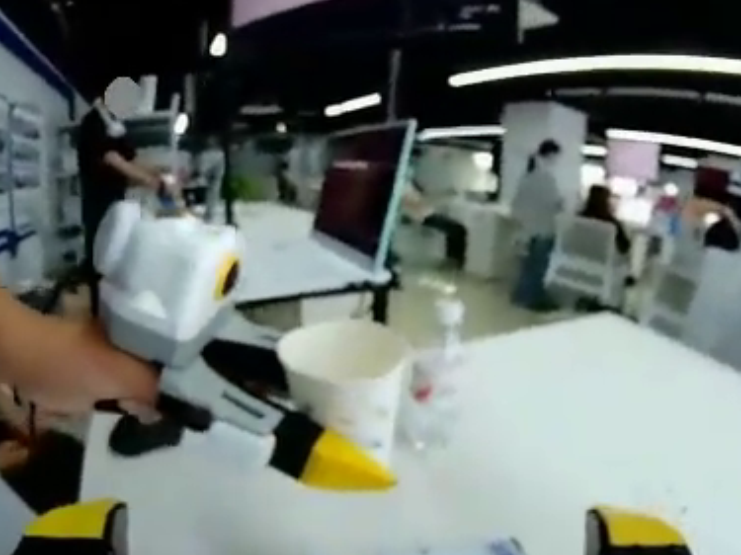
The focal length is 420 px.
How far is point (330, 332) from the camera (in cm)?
24.4
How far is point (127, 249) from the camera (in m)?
0.176
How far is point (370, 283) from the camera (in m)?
0.623
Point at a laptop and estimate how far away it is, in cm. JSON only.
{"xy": [344, 249], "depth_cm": 74.0}
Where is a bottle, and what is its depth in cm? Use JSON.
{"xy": [433, 407], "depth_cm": 44.8}
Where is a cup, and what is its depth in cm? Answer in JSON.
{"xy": [344, 368], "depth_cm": 23.6}
